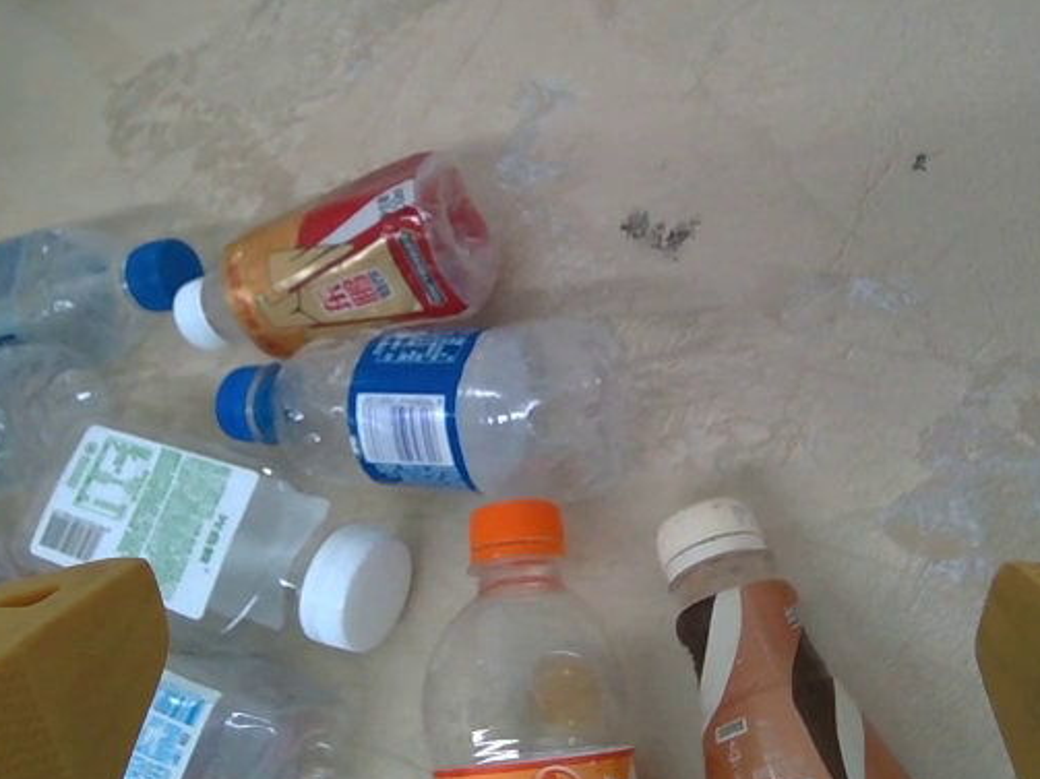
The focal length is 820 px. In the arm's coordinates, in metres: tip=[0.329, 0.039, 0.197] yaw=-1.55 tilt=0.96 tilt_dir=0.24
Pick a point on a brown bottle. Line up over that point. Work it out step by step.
Brown bottle: pixel (757, 703)
Where the gripper would land: (737, 661)
Gap right in the picture: about 0.006 m
Gap up in the picture: about -0.010 m
Picture right, in the arm's axes = (cos(yaw), sin(yaw)) = (cos(-1.55), sin(-1.55)) = (0.021, -1.000)
Picture up, in the arm's axes = (-sin(yaw), cos(yaw)) = (1.000, 0.021)
Move = gap right * picture right + gap up * picture up = 0.006 * (0.021, -1.000) + (-0.010) * (1.000, 0.021) = (-0.010, -0.006) m
New position = tip + move = (0.329, 0.039) + (-0.010, -0.006) = (0.319, 0.033) m
Distance to move = sqrt((-0.010)^2 + (-0.006)^2) = 0.012 m
Already lined up (within 0.02 m)? 0.012 < 0.02, so yes
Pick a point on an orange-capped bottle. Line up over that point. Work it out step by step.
Orange-capped bottle: pixel (530, 682)
Where the gripper would land: (737, 661)
Gap right in the picture: about -0.056 m
Gap up in the picture: about -0.006 m
Picture right, in the arm's axes = (cos(yaw), sin(yaw)) = (cos(-1.55), sin(-1.55)) = (0.021, -1.000)
Picture up, in the arm's axes = (-sin(yaw), cos(yaw)) = (1.000, 0.021)
Move = gap right * picture right + gap up * picture up = -0.056 * (0.021, -1.000) + (-0.006) * (1.000, 0.021) = (-0.007, 0.056) m
New position = tip + move = (0.329, 0.039) + (-0.007, 0.056) = (0.322, 0.095) m
Distance to move = sqrt((-0.007)^2 + 0.056^2) = 0.056 m
Already lined up (within 0.02 m)? 0.056 >= 0.02, so no
